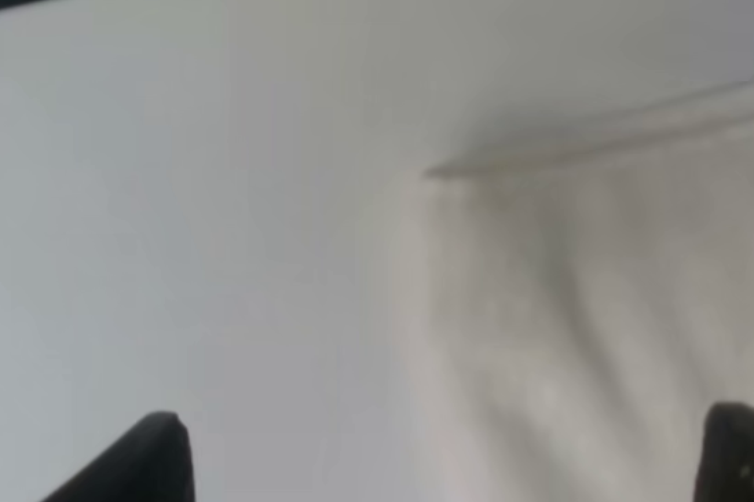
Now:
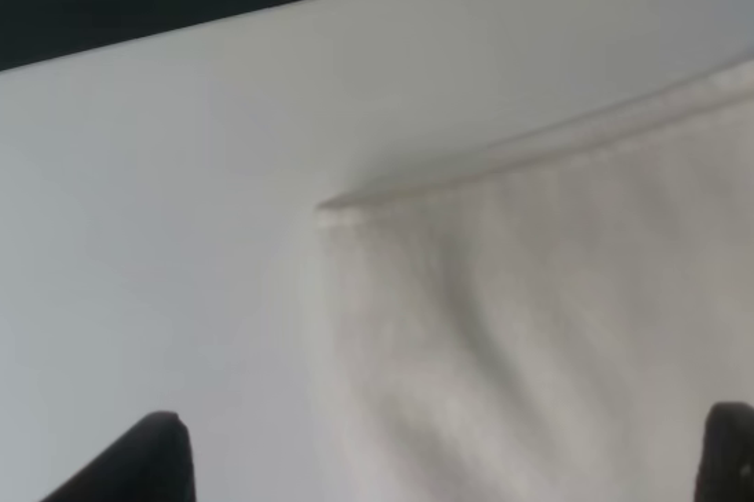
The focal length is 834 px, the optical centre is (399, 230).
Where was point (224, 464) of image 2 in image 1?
[221, 448]
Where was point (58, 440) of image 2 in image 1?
[34, 419]
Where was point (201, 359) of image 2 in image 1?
[196, 332]
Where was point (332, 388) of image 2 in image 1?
[342, 367]
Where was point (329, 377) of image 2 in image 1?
[339, 355]
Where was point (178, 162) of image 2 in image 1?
[172, 108]
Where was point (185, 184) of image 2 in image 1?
[179, 134]
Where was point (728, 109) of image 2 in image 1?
out of view
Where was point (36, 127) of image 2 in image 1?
[8, 63]
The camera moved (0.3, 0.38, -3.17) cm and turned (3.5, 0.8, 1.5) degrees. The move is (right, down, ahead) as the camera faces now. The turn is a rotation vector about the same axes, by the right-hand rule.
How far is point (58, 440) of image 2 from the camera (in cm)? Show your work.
Match in image 1: (34, 419)
Lens distortion: small
Corrected for the turn = (34, 419) rotated by (-3.5, -0.8, -1.5) degrees = (20, 485)
Shift in y = 485 − 440 = 45 px
Pixels from centre = 485 − 230 = 255 px
Depth = (focal length × move down − pixels from centre × move ahead) / shift = (834 × 0.38 − 255 × (-3.17)) / 45 = (316.92 − (-808.35)) / 45 = 1125.27 / 45 = 25.0 cm
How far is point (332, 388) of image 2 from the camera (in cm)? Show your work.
Match in image 1: (342, 367)
Lens distortion: small
Corrected for the turn = (342, 367) rotated by (-3.5, -0.8, -1.5) degrees = (334, 422)
Shift in y = 422 − 388 = 34 px
Pixels from centre = 422 − 230 = 192 px
Depth = (focal length × move down − pixels from centre × move ahead) / shift = (834 × 0.38 − 192 × (-3.17)) / 34 = (316.92 − (-608.64)) / 34 = 925.56 / 34 = 27.2 cm
